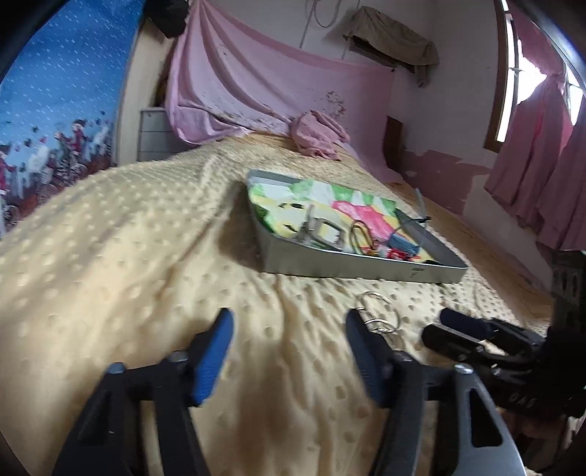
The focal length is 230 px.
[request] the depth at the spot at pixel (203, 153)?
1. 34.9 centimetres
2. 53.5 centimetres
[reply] 2
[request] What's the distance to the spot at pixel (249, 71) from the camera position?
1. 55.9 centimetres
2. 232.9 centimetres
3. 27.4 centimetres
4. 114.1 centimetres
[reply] 4
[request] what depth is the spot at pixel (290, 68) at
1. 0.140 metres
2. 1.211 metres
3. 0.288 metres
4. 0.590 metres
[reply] 2
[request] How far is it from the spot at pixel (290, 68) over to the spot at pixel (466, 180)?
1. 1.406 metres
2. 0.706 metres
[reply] 1
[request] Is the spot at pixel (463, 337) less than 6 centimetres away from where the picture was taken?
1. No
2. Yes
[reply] 1
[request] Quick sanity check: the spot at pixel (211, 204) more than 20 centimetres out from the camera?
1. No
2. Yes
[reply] 2
